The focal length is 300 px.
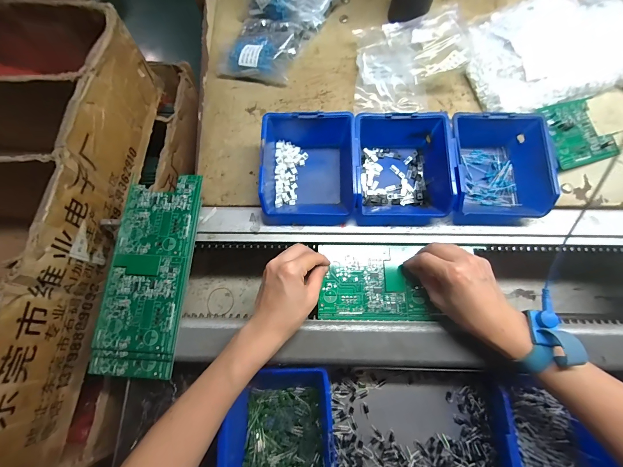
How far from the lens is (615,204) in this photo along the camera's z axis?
1.366ft

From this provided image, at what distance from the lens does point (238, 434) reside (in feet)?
1.136

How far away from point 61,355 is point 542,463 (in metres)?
0.563

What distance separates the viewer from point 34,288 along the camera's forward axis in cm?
30.9

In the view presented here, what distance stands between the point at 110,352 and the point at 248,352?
170 mm

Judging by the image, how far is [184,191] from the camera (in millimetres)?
386

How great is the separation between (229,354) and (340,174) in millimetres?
270

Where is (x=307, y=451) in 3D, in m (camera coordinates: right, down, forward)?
(-0.005, 0.254, 0.347)

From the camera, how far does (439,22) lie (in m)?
0.467

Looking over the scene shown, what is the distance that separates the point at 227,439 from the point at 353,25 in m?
0.609

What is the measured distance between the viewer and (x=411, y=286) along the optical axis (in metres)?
0.378

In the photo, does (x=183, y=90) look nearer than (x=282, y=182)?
No

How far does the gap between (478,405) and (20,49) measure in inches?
33.55

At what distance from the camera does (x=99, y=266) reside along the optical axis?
39.8 centimetres

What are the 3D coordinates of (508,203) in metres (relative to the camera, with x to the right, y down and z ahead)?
(0.267, -0.041, 0.402)

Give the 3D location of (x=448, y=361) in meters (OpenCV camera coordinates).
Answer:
(0.157, 0.147, 0.342)

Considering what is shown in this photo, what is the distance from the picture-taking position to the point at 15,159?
12.67 inches

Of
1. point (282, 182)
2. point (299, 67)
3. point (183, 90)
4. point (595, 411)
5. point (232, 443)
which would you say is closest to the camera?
point (595, 411)

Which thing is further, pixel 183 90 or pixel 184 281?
pixel 183 90

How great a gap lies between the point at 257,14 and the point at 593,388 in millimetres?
628

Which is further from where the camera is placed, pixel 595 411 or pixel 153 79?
pixel 153 79

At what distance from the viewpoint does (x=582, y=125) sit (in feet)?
1.401

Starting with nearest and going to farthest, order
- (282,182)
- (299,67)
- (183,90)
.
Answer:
(282,182) < (299,67) < (183,90)
